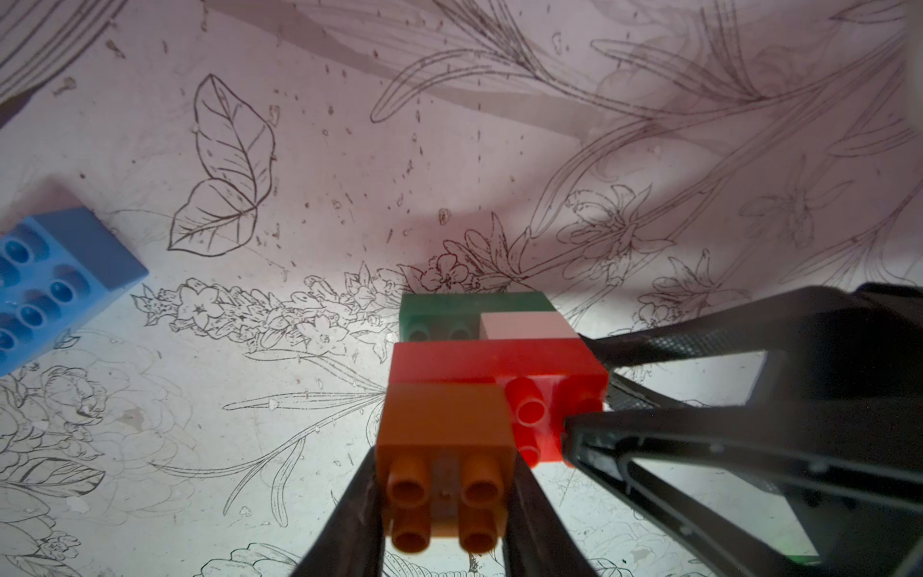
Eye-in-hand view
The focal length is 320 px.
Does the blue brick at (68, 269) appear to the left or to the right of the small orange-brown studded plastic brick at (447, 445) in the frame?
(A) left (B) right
A
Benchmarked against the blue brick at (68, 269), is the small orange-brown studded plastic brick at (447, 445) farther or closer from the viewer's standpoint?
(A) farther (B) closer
B
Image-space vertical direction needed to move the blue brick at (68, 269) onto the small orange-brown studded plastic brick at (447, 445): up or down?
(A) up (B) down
B
